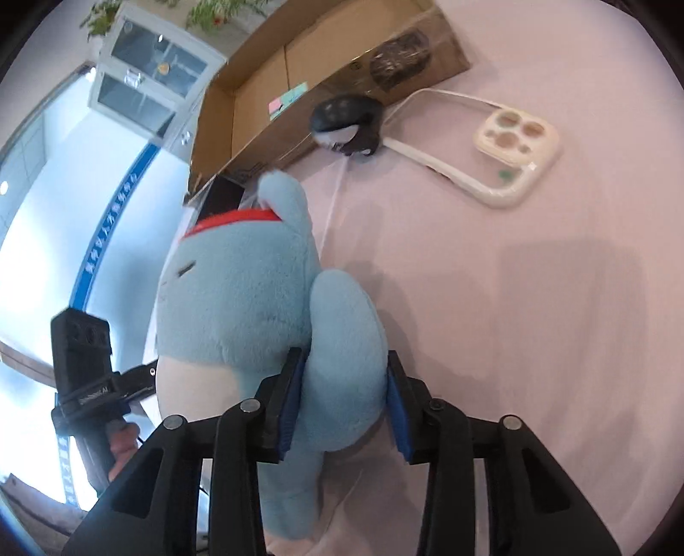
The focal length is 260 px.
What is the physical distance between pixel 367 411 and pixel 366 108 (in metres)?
0.21

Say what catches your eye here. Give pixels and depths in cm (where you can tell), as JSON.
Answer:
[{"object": "plush toy", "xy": [240, 294], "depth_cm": 10.4}, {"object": "cream phone case", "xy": [483, 149], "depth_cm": 14.1}, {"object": "box", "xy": [222, 111], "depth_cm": 44.8}, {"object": "cube", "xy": [287, 99]}]

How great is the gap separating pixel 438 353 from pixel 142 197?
72.32 inches

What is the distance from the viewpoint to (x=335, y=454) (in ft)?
0.48

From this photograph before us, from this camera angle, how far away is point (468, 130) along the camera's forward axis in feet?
0.56

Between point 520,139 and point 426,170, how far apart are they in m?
0.08

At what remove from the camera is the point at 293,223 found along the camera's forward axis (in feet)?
0.41

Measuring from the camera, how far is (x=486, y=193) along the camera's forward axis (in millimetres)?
134

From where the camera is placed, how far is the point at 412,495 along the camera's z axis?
0.11 metres

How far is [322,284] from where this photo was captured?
0.12 meters

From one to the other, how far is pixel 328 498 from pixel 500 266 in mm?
186

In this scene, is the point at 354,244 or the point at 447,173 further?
the point at 354,244

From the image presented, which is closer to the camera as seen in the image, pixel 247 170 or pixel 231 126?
pixel 247 170

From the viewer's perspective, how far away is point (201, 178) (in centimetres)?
38.6

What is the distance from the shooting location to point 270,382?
0.09 m

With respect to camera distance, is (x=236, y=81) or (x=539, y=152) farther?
(x=236, y=81)

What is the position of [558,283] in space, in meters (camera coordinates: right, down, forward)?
(0.113, 0.001, 0.103)

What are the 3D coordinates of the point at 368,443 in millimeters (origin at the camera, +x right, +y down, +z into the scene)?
(17, 97, 137)
